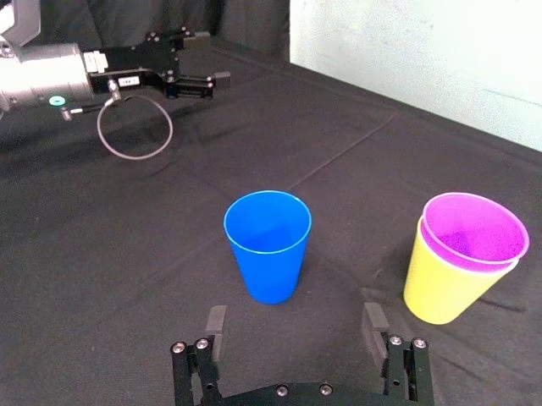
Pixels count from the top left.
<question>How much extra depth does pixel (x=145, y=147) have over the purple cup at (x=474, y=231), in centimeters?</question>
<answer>21.8</answer>
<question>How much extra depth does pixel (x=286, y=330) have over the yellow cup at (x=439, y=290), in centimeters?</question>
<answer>3.7</answer>
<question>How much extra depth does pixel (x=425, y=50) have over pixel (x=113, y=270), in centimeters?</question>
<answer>42.1</answer>
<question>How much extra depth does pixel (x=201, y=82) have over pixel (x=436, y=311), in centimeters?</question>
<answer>12.4</answer>
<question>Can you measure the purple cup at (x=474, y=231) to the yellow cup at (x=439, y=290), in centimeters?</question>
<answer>5.6</answer>
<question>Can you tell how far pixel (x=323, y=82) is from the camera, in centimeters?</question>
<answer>61.5</answer>
